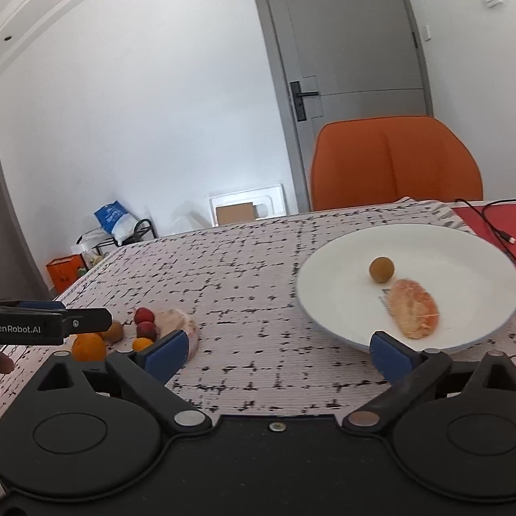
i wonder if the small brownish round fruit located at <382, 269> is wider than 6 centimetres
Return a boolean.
false
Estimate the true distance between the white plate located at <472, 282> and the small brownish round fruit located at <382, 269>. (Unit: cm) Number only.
9.4
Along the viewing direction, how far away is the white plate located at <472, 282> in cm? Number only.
24.1
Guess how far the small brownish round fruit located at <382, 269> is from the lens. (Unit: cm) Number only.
28.4
